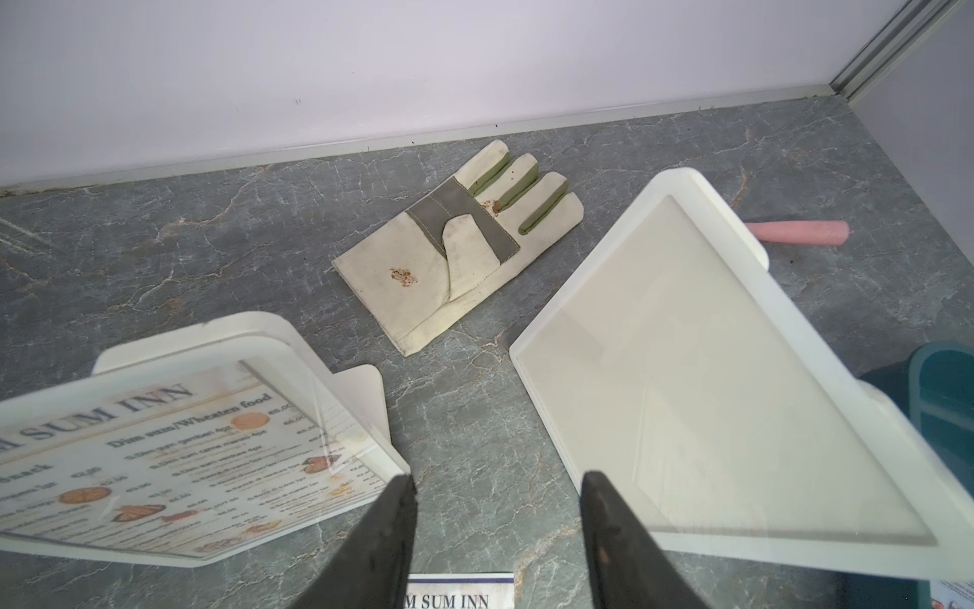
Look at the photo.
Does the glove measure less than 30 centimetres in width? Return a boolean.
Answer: True
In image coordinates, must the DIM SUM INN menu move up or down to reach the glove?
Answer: Up
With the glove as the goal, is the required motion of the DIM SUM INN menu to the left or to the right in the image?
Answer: Right
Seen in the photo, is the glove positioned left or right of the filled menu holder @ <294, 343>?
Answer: Right
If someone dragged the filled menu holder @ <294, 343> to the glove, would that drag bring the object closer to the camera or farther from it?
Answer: Farther
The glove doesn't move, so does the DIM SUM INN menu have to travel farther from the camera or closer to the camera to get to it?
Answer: Farther
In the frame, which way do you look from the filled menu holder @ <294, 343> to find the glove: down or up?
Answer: Up
